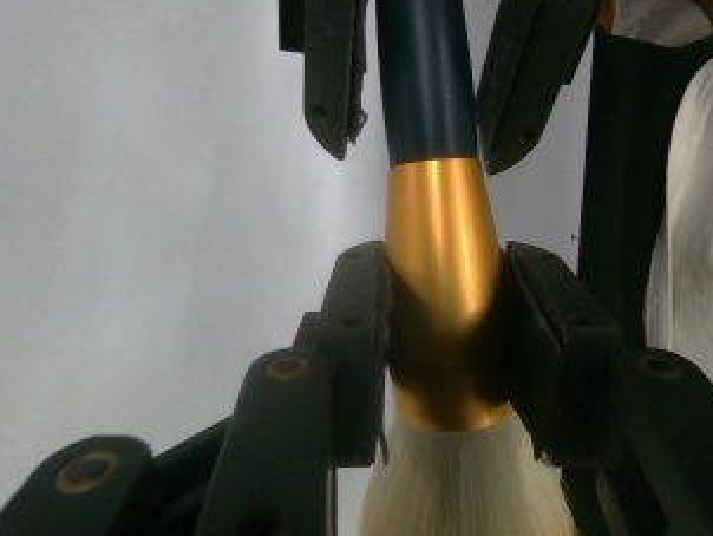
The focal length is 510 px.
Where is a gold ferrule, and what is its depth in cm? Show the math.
Location: (442, 249)
Endpoints: (438, 159), (451, 428)
Apparent size = sqrt((451 - 438)^2 + (428 - 159)^2) = 269 px
True size ≈ 4.1 cm
Depth = focal length * true size / apparent size = 510 * 4.1 / 269 = 7.8 cm
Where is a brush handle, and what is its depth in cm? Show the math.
Location: (426, 72)
Endpoints: (380, 68), (469, 60)
Apparent size = sqrt((469 - 380)^2 + (68 - 60)^2) = 89 px
True size ≈ 1.5 cm
Depth = focal length * true size / apparent size = 510 * 1.5 / 89 = 8.6 cm
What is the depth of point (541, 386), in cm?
7.1
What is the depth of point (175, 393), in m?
0.155
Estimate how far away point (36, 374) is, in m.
0.149
